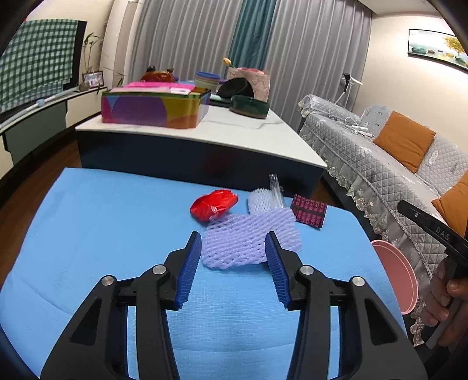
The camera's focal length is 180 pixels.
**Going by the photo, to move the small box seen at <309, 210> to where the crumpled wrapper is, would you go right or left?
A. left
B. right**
A.

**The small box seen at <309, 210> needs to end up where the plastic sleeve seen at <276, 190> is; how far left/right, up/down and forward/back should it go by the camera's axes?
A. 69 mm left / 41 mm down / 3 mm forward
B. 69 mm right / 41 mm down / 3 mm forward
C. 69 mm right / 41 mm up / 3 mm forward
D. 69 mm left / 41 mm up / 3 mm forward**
D.

